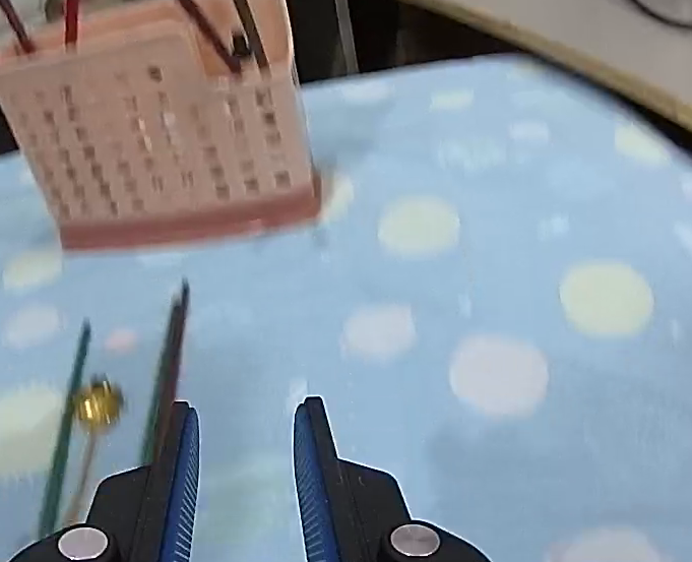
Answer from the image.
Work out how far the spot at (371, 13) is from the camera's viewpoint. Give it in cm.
~83.4 centimetres
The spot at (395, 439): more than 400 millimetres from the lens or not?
No
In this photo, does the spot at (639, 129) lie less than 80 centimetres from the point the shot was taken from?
Yes
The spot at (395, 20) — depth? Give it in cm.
~86.2 centimetres
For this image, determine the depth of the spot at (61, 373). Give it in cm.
~32.2 centimetres
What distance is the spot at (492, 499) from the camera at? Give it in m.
~0.242 metres
